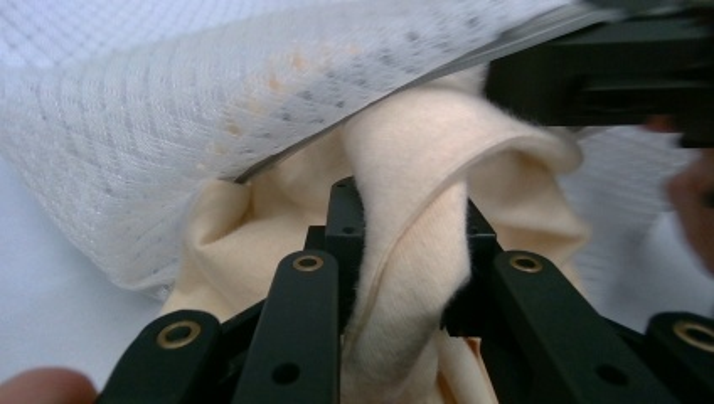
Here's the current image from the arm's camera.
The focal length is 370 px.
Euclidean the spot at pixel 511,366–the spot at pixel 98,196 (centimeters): 14
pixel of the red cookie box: Red cookie box not visible.
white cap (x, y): Not in the image.
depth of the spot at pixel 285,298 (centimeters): 6
